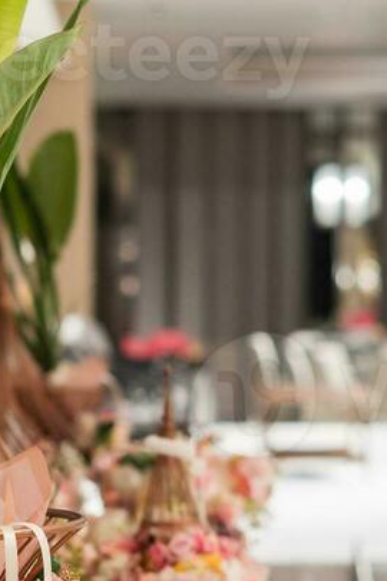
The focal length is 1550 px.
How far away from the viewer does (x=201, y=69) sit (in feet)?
38.1

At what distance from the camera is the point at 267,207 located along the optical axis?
12.8 meters

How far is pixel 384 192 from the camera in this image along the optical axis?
12.8 meters

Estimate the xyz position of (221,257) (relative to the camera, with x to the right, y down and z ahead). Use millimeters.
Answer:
(227, -267, 12741)

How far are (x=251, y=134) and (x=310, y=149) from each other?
0.50 meters

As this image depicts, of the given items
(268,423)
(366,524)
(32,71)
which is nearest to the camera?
(32,71)

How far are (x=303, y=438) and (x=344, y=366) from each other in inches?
101

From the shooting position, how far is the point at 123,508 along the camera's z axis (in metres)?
2.30

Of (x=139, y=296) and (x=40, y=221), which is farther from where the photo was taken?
(x=139, y=296)

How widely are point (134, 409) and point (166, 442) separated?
5.67m

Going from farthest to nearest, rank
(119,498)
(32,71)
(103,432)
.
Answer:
1. (103,432)
2. (119,498)
3. (32,71)

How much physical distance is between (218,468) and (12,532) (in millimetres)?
1151

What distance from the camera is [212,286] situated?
41.7ft

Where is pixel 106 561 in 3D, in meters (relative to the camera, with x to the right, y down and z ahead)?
(-0.11, 0.36, 2.01)

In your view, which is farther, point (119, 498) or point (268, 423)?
point (268, 423)

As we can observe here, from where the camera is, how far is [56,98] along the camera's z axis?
7.96 meters

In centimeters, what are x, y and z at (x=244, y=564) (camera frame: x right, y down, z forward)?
(7, 36, 201)

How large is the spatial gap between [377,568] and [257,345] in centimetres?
458

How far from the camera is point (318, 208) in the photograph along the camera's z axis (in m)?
12.8

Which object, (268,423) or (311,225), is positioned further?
(311,225)

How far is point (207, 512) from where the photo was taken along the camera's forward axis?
88.0 inches

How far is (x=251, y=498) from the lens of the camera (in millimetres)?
2390

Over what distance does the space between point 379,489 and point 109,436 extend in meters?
3.66
